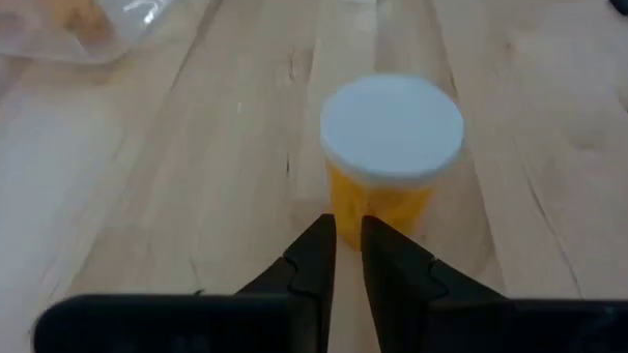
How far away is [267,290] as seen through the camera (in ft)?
0.20

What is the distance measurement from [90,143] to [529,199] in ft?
0.82

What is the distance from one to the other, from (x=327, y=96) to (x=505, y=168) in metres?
0.11

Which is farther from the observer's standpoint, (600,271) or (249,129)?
(249,129)

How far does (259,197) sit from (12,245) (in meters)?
0.12

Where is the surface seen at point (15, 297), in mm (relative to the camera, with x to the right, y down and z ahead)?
(-133, 54, 152)

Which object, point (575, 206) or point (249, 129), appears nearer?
point (575, 206)

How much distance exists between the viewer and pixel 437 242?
0.16m

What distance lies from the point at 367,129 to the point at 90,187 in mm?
161

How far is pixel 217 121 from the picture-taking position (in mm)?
210

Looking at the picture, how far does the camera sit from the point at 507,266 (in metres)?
0.15

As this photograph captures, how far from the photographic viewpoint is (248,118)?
21.0 cm

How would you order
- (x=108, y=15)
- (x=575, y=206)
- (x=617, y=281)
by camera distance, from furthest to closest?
1. (x=108, y=15)
2. (x=575, y=206)
3. (x=617, y=281)

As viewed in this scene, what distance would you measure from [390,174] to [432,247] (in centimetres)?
7.3

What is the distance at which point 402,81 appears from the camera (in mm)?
118

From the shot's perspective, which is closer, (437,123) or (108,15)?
(437,123)

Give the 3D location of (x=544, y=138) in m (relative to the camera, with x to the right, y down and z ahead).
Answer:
(0.133, -0.022, 0.188)

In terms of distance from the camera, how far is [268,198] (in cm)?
17.5

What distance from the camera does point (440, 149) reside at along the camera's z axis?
0.10 meters

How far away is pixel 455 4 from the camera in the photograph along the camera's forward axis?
277 mm

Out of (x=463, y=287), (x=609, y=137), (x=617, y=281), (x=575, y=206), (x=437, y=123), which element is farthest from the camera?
(x=609, y=137)

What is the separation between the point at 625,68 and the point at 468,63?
103mm

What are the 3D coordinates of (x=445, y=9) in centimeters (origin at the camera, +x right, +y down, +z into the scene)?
(10.8, -13.8, 27.2)
